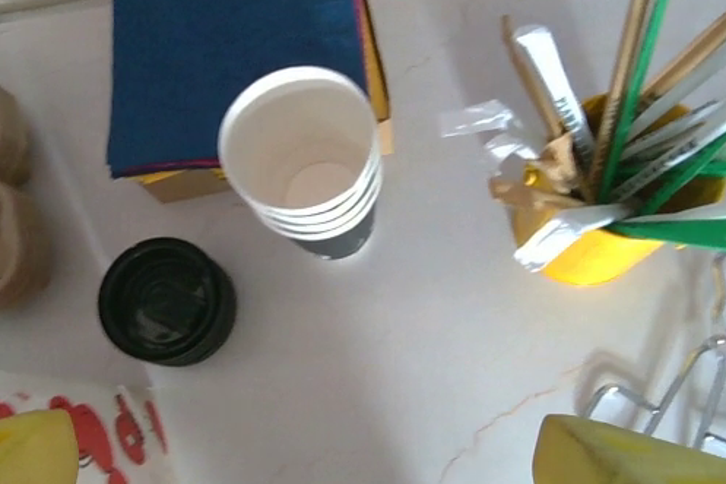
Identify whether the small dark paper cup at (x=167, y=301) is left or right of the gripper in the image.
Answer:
left
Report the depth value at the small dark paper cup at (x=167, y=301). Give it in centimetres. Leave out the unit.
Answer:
42.2
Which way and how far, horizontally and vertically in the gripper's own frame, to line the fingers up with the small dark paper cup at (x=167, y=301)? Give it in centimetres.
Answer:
left by 10.0, down by 16.1
